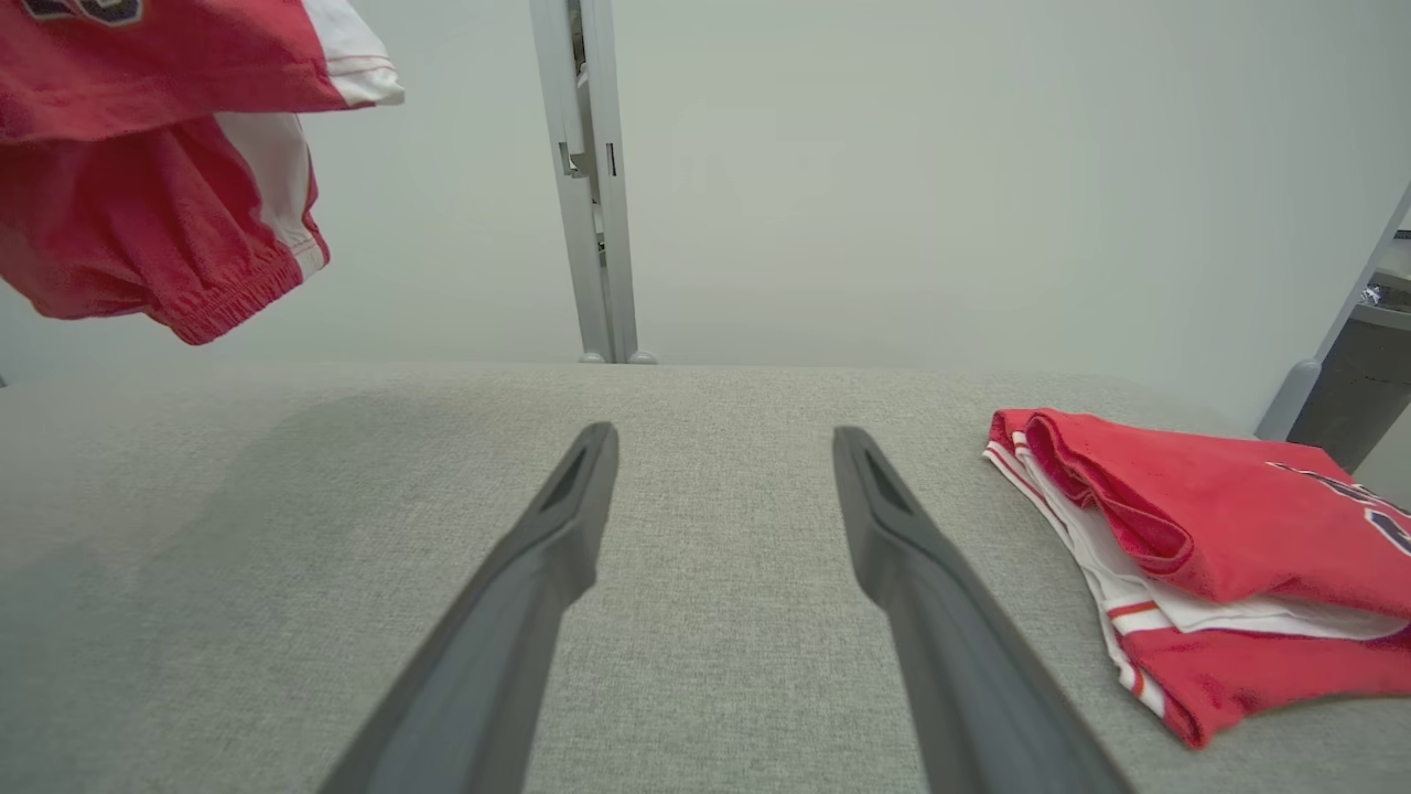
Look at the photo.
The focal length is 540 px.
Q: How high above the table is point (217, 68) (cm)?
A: Its height is 20.1 cm.
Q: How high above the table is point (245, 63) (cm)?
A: It's 20.2 cm up.
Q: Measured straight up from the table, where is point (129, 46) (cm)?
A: Its height is 21.0 cm.
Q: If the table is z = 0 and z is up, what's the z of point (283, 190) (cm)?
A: Its height is 15.2 cm.
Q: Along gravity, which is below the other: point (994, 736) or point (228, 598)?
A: It's point (228, 598).
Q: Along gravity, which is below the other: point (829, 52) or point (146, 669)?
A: Point (146, 669) is lower.
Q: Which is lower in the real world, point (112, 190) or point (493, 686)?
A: It's point (493, 686).
